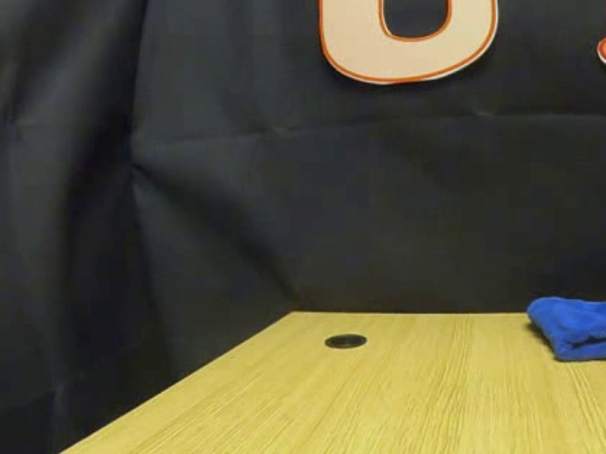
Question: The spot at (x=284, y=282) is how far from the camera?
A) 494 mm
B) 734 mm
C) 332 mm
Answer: B

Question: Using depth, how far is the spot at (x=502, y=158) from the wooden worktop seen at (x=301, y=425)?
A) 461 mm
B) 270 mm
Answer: A

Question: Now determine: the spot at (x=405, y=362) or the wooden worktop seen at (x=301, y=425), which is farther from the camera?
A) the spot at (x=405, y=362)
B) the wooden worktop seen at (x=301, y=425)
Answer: A

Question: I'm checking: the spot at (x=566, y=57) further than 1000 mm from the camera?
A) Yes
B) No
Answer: B

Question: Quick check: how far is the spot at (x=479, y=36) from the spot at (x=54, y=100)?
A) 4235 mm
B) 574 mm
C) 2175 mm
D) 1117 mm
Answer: B

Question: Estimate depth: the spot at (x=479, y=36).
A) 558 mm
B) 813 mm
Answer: A

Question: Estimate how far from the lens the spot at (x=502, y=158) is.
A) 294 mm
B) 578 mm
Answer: B

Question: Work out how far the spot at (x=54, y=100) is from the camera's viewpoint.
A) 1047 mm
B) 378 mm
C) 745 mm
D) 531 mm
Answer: D

